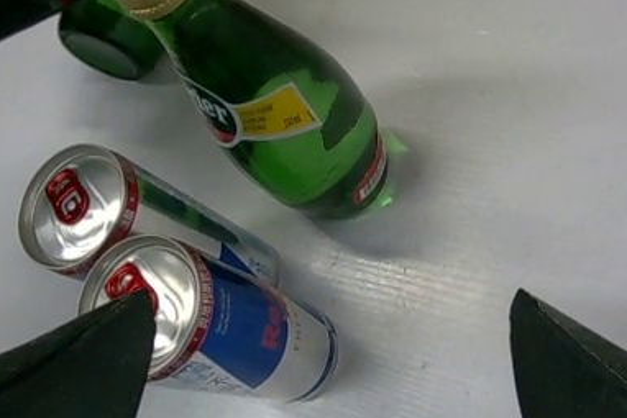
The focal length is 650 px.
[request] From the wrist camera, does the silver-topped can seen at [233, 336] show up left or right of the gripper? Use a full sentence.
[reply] To reach the silver-topped can seen at [233, 336], the hand has to go left.
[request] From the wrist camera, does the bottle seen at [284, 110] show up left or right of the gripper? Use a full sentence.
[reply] To reach the bottle seen at [284, 110], the hand has to go left.
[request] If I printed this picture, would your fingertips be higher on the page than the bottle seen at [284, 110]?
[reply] No.
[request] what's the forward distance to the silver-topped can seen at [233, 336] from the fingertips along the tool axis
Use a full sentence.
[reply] The gripper's remaining advance to be level with the silver-topped can seen at [233, 336] is 40 millimetres.
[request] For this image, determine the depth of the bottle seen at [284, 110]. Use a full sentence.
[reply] The bottle seen at [284, 110] sits 253 millimetres from the camera.
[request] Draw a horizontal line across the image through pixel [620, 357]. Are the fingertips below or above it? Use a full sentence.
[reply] The fingertips appear above pixel [620, 357] in the image.
